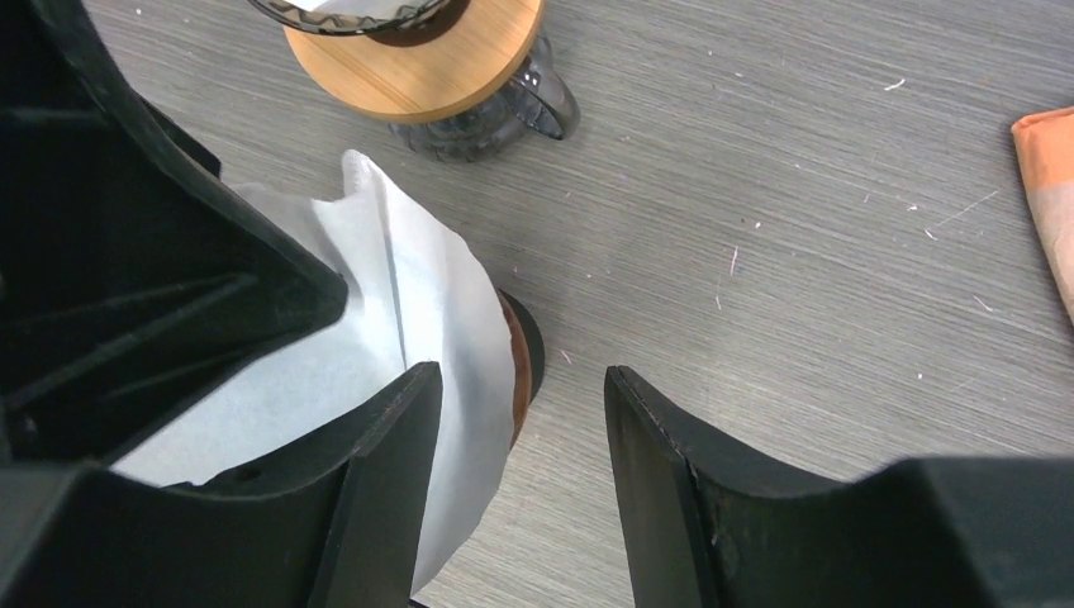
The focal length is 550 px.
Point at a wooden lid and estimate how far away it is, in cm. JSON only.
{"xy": [419, 82], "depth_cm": 23.6}
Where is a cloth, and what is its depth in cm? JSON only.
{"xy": [423, 316], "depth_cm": 14.3}
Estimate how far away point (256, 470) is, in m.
0.08
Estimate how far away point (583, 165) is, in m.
0.33
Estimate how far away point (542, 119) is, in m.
0.30
